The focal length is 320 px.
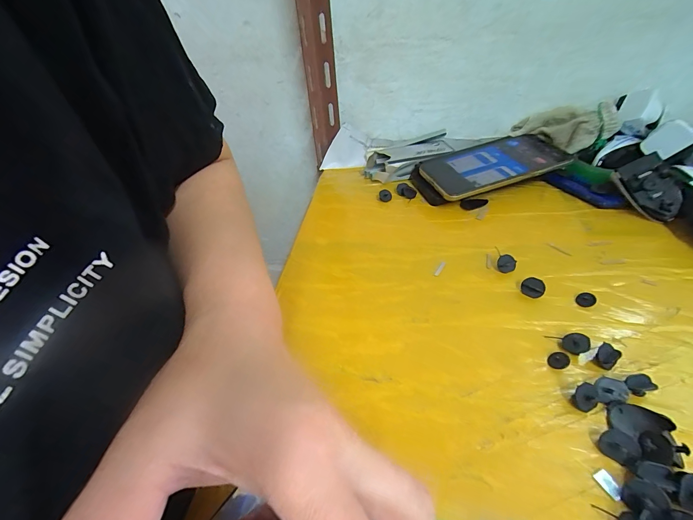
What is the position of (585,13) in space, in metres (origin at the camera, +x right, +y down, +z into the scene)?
(0.282, -0.290, 0.371)

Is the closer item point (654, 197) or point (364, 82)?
point (654, 197)

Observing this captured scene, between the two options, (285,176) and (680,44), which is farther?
(285,176)

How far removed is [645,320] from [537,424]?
0.135 meters

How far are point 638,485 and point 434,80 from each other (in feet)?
1.530

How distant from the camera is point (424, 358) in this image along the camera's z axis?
24.0cm

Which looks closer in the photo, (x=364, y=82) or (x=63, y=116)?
(x=63, y=116)

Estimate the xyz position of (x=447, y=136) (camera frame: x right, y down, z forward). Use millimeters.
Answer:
(152, -185, 473)

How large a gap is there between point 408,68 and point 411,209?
20.7cm

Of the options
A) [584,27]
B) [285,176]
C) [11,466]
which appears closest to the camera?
[11,466]

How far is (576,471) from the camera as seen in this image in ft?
0.585

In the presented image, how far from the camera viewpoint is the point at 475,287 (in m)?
0.288

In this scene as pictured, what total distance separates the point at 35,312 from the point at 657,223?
498 mm

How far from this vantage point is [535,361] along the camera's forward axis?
9.07 inches

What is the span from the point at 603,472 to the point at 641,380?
0.226 ft

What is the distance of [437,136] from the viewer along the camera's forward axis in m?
0.471

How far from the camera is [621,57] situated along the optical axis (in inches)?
15.04

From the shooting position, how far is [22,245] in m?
0.127

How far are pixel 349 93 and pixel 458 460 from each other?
0.452m

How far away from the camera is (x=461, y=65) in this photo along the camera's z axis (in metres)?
0.425

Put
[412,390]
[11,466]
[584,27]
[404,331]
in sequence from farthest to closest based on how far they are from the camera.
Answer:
[584,27], [404,331], [412,390], [11,466]

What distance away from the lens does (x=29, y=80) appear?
0.120m

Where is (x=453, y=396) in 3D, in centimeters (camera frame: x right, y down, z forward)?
(7.4, 9.3, 21.6)
